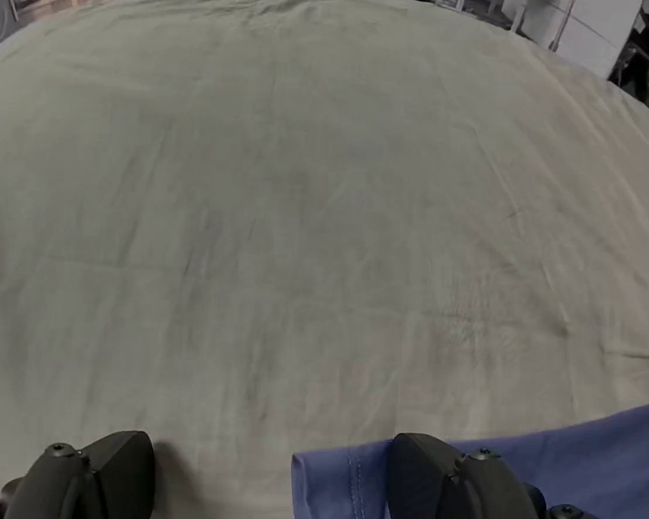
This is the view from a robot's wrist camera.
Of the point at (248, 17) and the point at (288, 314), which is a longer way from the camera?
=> The point at (248, 17).
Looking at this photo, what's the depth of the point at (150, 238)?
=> 14.4cm.
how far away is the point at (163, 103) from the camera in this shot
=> 21.5cm.
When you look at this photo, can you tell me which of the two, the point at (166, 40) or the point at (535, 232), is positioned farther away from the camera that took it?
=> The point at (166, 40).
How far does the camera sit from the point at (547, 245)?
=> 18.2cm.
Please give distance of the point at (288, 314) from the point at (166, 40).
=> 36.0cm.
